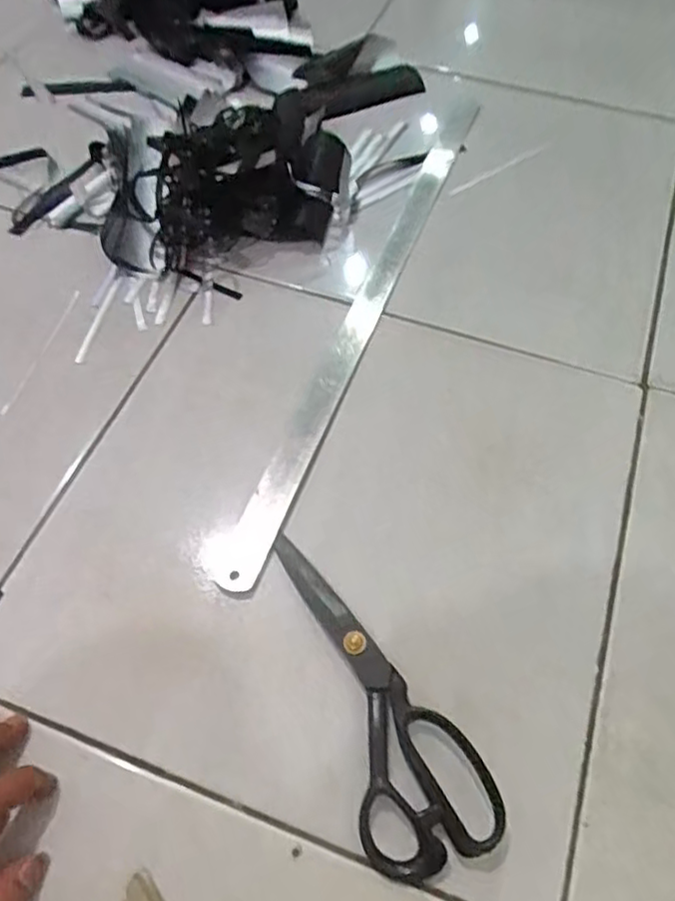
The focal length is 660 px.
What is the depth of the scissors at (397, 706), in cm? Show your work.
Opposite edges: (287, 539), (390, 879)
Physical size across the view ≈ 22.5 cm
Size in the image = √((390 - 287)² + (879 - 539)²) = 355 px
Depth = focal length × physical size / size in the image = 660 × 22.5 / 355 = 41.8 cm
